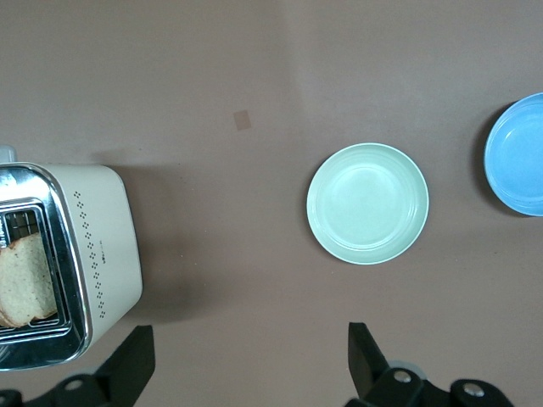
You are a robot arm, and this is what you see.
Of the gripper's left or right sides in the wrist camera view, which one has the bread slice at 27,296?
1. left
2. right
1
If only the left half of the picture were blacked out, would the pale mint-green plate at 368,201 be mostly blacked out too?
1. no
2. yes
1
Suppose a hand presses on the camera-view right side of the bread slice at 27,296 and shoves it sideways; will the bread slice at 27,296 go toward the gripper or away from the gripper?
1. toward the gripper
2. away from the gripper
2
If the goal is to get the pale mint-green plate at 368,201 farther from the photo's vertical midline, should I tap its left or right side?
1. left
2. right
1
